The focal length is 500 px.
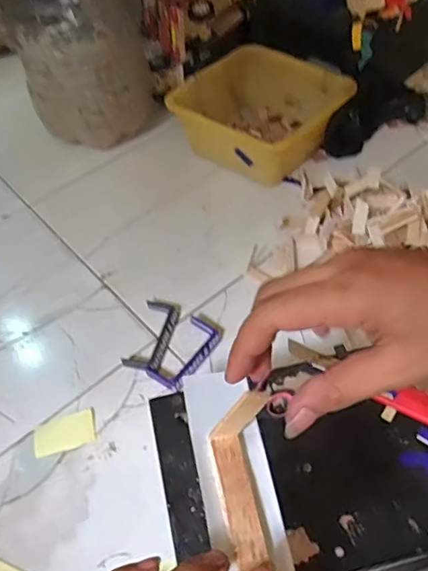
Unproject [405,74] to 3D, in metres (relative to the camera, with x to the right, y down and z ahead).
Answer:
(0.401, -0.441, 1.051)

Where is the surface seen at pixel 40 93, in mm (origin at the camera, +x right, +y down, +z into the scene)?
(-316, -351, 912)

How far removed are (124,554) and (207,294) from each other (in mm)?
364

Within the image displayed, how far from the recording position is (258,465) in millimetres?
304

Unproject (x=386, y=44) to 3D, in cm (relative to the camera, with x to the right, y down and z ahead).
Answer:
(32.3, -45.2, 94.0)

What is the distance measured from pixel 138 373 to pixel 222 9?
0.75 meters

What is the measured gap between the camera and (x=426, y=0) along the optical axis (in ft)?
3.11

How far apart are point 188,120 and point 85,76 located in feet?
0.62

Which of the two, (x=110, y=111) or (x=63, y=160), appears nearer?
(x=110, y=111)

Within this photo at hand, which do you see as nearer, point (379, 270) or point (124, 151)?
point (379, 270)

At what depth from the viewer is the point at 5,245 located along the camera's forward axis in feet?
2.85

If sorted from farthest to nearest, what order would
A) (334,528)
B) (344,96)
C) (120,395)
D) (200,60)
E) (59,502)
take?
(200,60), (344,96), (120,395), (59,502), (334,528)

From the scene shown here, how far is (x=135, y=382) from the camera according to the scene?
68.9 cm

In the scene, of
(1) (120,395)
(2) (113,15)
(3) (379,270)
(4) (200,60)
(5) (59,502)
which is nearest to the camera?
(3) (379,270)

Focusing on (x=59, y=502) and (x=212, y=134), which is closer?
(x=59, y=502)

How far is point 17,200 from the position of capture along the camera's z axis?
0.93 meters

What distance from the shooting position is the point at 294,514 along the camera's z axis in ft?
1.51

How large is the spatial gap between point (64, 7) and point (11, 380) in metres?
0.60

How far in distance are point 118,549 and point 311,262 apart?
48.4 centimetres

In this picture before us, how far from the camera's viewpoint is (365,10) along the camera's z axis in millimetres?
853

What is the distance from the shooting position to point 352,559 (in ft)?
1.44

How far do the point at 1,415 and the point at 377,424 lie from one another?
478 mm

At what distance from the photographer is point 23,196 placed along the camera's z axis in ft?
3.12
